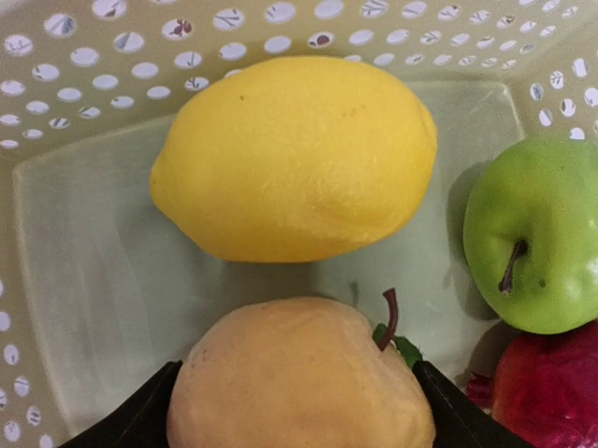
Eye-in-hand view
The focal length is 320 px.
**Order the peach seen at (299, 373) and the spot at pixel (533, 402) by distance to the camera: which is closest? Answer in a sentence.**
The peach seen at (299, 373) is closer.

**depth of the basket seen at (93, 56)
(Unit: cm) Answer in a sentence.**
The camera is 7.3 centimeters from the basket seen at (93, 56).

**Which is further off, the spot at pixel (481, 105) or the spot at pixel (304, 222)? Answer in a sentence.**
My answer is the spot at pixel (481, 105).

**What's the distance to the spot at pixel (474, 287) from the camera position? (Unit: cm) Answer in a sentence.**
That's 13.1 centimeters.

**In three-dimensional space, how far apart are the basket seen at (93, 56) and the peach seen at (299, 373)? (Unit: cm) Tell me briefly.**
Estimated: 10.2 centimeters.

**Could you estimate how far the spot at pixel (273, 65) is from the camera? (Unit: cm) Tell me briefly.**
7.0 centimeters.

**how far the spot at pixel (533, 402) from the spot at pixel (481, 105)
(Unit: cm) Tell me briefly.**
Looks like 14.1 centimeters.

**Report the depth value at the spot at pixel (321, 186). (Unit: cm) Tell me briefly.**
Maybe 7.1 centimeters.

